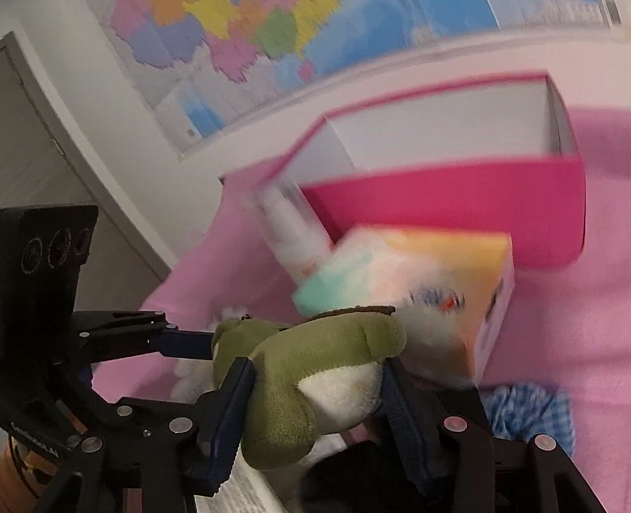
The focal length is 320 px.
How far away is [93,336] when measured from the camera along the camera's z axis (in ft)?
0.477

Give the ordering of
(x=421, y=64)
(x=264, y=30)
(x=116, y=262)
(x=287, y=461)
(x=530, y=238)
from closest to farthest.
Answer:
(x=287, y=461) < (x=530, y=238) < (x=421, y=64) < (x=264, y=30) < (x=116, y=262)

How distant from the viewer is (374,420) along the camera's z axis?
0.112 m

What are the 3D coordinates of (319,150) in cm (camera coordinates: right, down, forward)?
(0.5, -13.0, 37.4)

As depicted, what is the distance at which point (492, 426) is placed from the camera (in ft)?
0.384

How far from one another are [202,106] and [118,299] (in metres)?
1.072

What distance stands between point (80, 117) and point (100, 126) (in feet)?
0.741

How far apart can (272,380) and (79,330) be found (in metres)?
0.129

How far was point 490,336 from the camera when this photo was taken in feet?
0.491

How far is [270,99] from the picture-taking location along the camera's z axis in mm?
479

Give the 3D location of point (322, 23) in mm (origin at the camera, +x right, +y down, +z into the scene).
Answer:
(8, -307, 333)

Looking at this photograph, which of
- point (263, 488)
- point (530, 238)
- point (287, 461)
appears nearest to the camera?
point (287, 461)

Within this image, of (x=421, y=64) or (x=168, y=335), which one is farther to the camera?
(x=421, y=64)

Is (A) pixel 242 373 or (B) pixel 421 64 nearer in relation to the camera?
(A) pixel 242 373

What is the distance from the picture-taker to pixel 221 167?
2.298 feet

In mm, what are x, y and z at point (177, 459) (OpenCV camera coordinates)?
(-34, 49, 60)

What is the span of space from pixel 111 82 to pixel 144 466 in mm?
1009

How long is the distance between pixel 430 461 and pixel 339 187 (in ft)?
0.654

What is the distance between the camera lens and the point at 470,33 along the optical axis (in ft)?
0.821

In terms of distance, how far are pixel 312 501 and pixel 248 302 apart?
0.247m

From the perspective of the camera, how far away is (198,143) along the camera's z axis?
677 millimetres

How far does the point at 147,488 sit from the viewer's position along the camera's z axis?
0.156ft

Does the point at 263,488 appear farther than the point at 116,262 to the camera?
No
